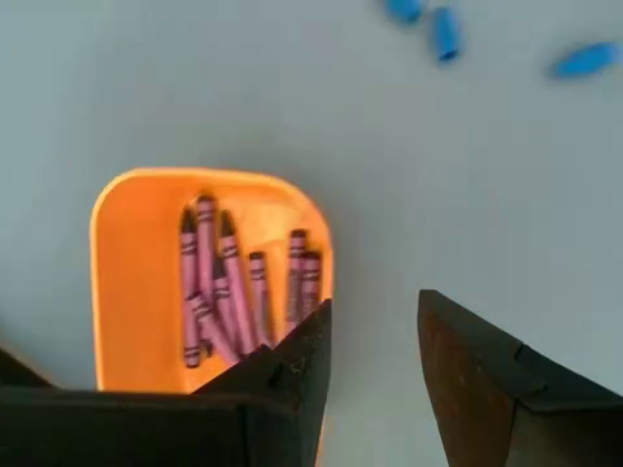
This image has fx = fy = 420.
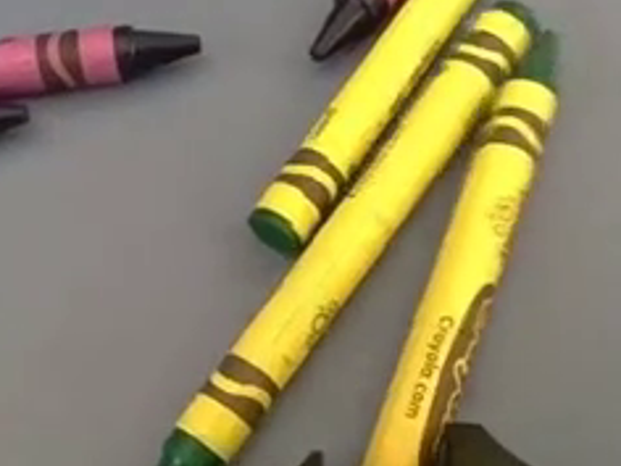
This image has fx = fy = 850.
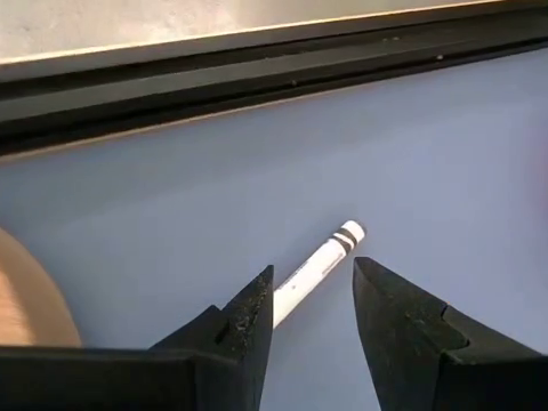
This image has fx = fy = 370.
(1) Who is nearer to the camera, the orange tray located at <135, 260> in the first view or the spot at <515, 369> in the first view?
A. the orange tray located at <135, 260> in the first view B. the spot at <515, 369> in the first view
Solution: B
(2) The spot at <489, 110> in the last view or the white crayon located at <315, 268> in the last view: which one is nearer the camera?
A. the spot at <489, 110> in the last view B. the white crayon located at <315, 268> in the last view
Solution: B
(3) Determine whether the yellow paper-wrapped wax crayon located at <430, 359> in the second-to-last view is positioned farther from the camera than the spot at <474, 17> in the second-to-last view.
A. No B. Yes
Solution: A
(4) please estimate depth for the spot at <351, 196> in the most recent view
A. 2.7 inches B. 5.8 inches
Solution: B
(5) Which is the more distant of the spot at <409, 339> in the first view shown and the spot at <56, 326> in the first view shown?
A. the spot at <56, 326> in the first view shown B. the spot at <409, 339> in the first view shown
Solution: A
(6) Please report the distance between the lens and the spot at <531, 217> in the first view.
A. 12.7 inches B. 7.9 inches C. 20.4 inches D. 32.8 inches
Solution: B
